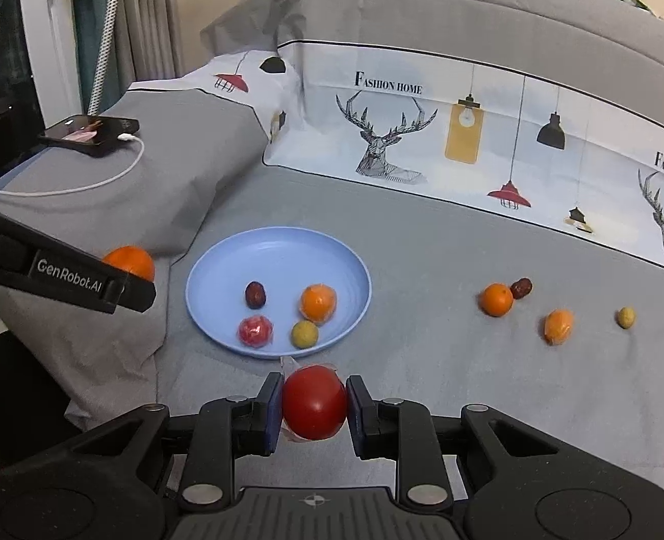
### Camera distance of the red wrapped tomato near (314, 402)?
0.120 m

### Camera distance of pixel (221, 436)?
0.075 m

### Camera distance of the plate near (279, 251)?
0.460 m

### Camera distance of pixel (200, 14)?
0.878 m

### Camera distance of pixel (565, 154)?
0.582 m

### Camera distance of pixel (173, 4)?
0.840 m

